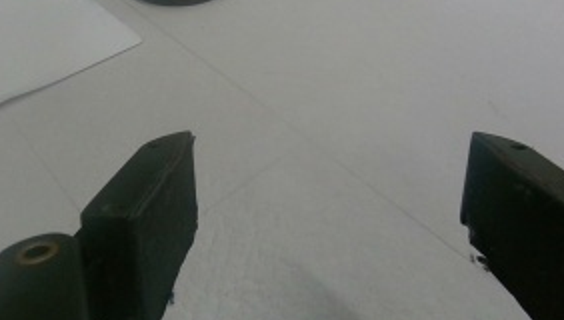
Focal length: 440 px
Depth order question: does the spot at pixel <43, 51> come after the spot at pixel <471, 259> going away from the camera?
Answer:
Yes.
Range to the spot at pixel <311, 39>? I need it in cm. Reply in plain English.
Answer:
Seen from the camera, the spot at pixel <311, 39> lies at a depth of 24.5 cm.
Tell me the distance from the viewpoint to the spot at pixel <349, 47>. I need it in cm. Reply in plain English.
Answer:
The distance from the camera to the spot at pixel <349, 47> is 24.2 cm.
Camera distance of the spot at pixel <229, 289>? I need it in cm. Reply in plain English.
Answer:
Relative to the camera, the spot at pixel <229, 289> sits at a depth of 14.9 cm.
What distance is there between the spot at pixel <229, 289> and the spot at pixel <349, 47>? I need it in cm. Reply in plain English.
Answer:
The distance of the spot at pixel <229, 289> from the spot at pixel <349, 47> is about 15.2 cm.
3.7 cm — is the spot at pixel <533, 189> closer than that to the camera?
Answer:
No.
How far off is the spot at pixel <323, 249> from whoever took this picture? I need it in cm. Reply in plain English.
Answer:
The spot at pixel <323, 249> appears at a camera distance of 15.9 cm.
